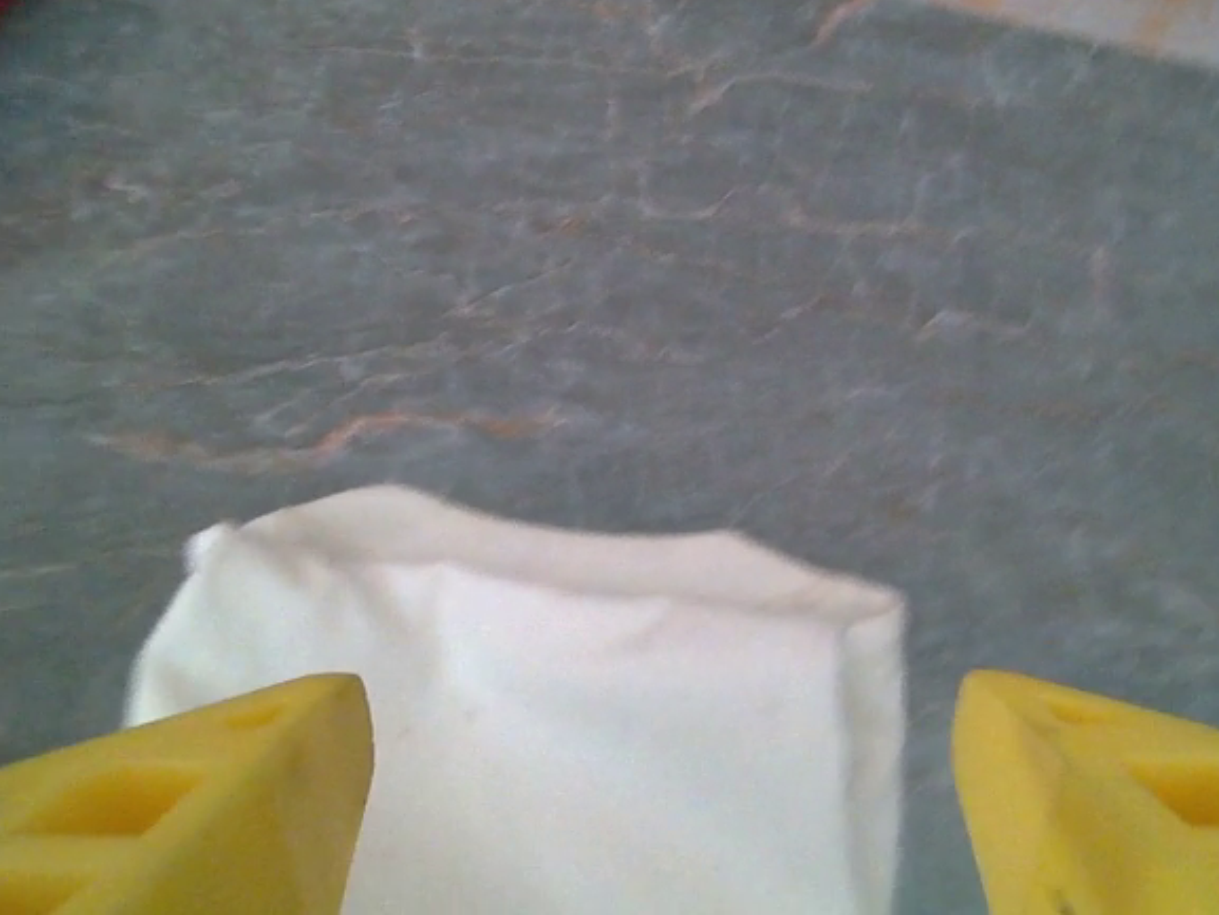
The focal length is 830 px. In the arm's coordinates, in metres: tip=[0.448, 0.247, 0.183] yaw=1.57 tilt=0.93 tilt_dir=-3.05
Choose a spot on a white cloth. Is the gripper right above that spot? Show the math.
White cloth: pixel (630, 725)
Going straight down, the gripper lands at: (730, 770)
Error right in the image: about -0.026 m
Error up in the image: about 0.011 m
Image right, in the arm's axes = (cos(yaw), sin(yaw)) = (cos(1.57), sin(1.57)) = (0.001, 1.000)
Image up, in the arm's axes = (-sin(yaw), cos(yaw)) = (-1.000, 0.001)
Move = error right * image right + error up * image up = -0.026 * (0.001, 1.000) + 0.011 * (-1.000, 0.001) = (-0.011, -0.026) m
New position = tip + move = (0.448, 0.247) + (-0.011, -0.026) = (0.437, 0.221) m
Distance to move = sqrt((-0.011)^2 + (-0.026)^2) = 0.028 m
Lined up (within 0.02 m)? 0.028 >= 0.02, so no
